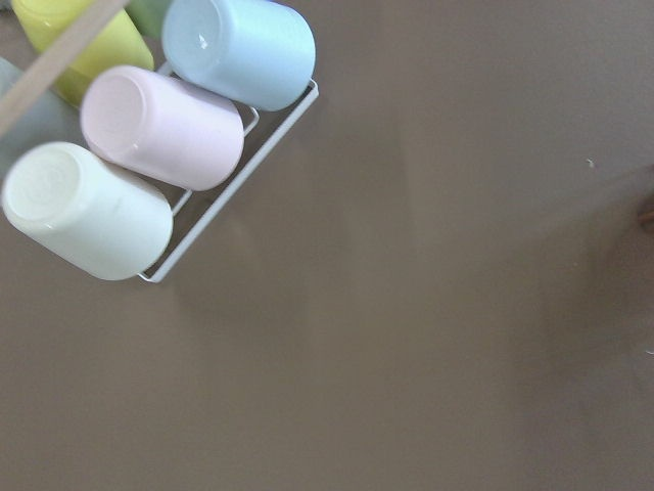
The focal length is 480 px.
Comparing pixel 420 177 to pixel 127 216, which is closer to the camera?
pixel 127 216

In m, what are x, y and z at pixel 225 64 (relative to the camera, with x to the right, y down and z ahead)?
(-0.061, -0.110, 0.286)

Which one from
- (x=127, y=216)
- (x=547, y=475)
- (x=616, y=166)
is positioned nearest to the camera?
(x=127, y=216)

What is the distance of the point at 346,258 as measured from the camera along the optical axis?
0.410 meters

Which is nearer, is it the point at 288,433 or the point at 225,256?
the point at 288,433

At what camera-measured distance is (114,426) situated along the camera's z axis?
1.316 feet

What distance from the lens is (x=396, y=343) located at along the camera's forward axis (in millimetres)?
392

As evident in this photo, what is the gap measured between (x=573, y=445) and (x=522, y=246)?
159mm

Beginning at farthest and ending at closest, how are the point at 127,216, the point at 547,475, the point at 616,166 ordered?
the point at 616,166 → the point at 547,475 → the point at 127,216

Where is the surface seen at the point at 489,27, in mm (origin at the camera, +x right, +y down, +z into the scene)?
(150, -204, 438)

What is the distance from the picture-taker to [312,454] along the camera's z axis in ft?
1.252

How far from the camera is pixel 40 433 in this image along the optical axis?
0.406m

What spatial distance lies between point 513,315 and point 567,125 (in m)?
0.173

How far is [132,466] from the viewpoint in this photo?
393mm

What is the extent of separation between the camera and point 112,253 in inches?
11.16

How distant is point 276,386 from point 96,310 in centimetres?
17.6

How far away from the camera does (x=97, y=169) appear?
271mm

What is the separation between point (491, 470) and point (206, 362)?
0.244m

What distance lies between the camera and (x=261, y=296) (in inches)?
16.18

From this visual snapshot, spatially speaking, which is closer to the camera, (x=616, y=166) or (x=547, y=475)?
(x=547, y=475)

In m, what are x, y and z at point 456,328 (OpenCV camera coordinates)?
(0.105, 0.066, 0.389)

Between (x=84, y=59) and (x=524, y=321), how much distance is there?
37.6cm

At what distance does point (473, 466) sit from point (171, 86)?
13.70 inches
